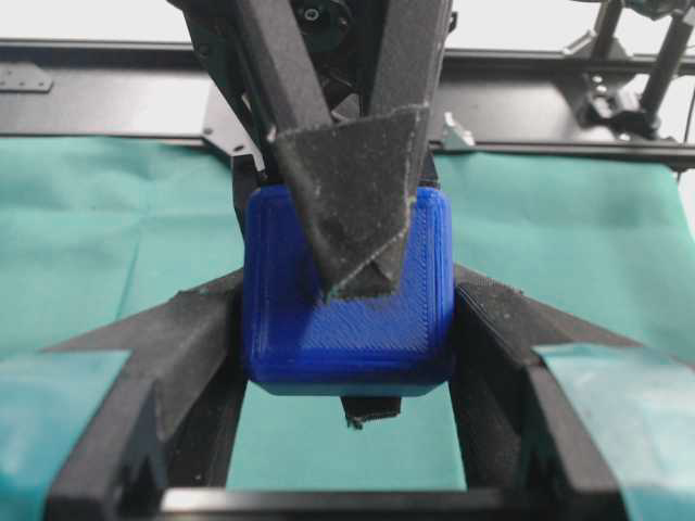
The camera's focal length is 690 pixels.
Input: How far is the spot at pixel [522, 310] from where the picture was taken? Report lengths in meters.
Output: Around 0.126m
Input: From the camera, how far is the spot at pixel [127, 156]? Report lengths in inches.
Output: Around 24.4in
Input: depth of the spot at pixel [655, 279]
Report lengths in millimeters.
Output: Around 553mm
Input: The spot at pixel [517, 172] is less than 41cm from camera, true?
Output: Nope
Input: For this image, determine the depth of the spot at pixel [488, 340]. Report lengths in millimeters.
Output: Around 121mm
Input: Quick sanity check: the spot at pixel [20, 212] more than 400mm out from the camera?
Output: Yep
